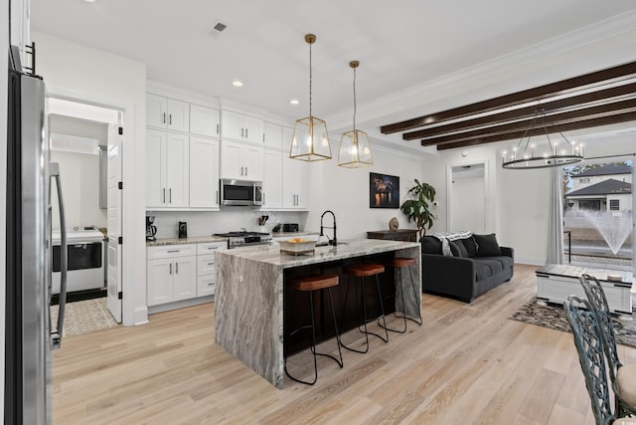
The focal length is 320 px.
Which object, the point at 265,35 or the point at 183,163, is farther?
the point at 183,163

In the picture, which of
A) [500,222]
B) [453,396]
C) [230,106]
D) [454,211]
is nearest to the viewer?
[453,396]

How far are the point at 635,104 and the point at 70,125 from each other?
28.8ft

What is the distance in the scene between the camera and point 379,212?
7246 mm

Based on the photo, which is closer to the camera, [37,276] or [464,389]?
[37,276]

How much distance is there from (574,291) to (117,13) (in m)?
5.83

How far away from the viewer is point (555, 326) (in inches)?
138

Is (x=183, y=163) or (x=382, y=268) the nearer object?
(x=382, y=268)

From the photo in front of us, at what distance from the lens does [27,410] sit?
33.5 inches

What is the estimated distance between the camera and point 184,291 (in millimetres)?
4141

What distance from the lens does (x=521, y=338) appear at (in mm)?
3191

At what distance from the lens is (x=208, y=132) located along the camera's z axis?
4.65m

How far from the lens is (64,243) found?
4.48 feet

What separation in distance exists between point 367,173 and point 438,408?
17.2 feet

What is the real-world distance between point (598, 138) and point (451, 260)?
4.73m

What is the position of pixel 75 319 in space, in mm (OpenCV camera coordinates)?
(-2832, 1251, 3709)

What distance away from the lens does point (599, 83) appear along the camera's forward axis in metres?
3.70

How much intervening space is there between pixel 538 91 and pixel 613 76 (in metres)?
0.73

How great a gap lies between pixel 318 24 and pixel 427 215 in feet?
19.8

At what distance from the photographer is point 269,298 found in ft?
7.75

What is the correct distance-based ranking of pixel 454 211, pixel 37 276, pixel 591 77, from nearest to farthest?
pixel 37 276 → pixel 591 77 → pixel 454 211

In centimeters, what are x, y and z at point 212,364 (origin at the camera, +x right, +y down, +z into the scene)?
(-89, 127, 267)

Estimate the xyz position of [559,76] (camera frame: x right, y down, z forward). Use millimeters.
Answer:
(2564, -1443, 3371)
